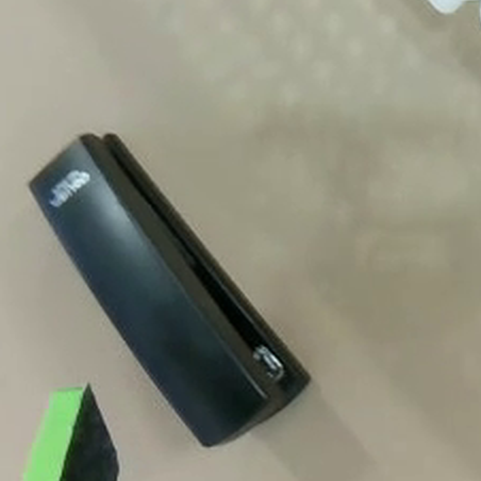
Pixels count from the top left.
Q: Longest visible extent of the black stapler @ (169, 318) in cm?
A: About 11.2cm.
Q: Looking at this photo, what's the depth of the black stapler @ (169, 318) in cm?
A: About 23.7cm.
